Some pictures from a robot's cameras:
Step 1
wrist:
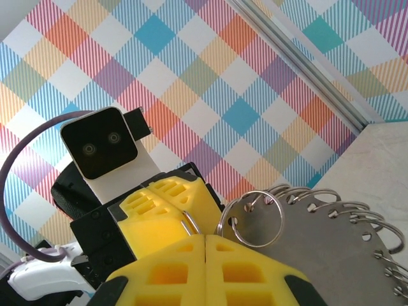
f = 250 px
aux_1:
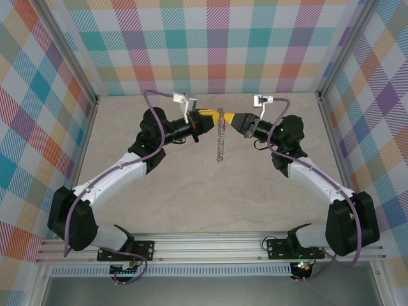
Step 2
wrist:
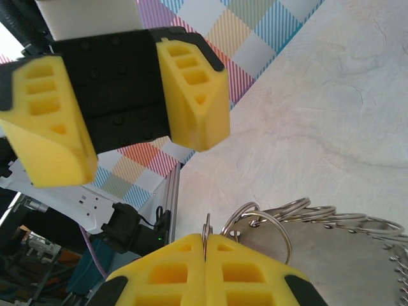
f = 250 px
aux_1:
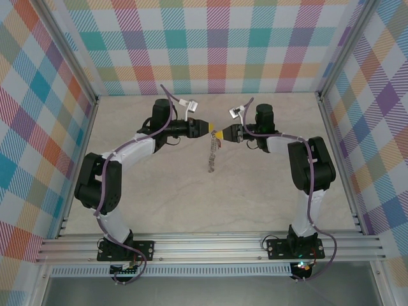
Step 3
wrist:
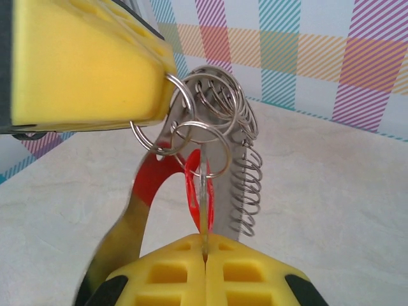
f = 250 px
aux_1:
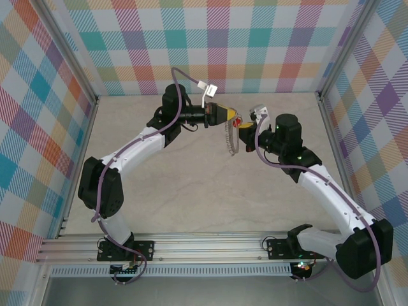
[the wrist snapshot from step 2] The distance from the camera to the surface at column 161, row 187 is 821 mm.
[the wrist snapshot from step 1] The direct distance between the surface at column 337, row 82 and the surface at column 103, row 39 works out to 695 mm.
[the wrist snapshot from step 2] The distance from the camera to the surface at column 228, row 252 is 76 mm.
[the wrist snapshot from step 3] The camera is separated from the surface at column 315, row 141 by 497 mm.
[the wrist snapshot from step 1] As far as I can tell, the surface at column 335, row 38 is 612 mm from the camera.
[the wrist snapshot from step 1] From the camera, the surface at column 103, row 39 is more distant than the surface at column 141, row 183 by 531 mm.
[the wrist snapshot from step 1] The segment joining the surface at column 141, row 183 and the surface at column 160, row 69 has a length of 619 mm.
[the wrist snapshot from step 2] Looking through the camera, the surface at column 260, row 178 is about 396 mm away.
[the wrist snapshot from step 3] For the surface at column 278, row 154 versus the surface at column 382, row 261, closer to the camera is the surface at column 382, row 261.
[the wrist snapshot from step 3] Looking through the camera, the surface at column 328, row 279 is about 323 mm away.
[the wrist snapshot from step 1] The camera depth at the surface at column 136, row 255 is 115 mm.
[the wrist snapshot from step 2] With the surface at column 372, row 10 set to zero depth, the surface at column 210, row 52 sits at -259 mm.
